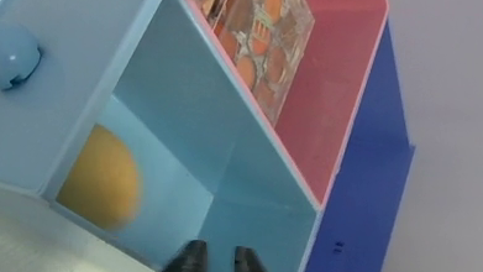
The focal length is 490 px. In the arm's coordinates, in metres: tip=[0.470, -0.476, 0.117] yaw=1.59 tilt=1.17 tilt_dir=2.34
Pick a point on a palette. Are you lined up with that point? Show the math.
Palette: pixel (255, 8)
Going straight down, the gripper lands at: (33, 219)
Offset right in the image ≈ 0.085 m
Offset up in the image ≈ 0.087 m
Image right, in the arm's axes = (cos(yaw), sin(yaw)) = (cos(1.59), sin(1.59)) = (-0.019, 1.000)
Image up, in the arm's axes = (-sin(yaw), cos(yaw)) = (-1.000, -0.019)
Move = offset right * image right + offset up * image up = 0.085 * (-0.019, 1.000) + 0.087 * (-1.000, -0.019) = (-0.089, 0.083) m
Goal = tip + move = (0.470, -0.476) + (-0.089, 0.083) = (0.381, -0.393) m
Distance to move = sqrt((-0.089)^2 + 0.083^2) = 0.122 m
Lined up (within 0.02 m)? 0.122 >= 0.02, so no
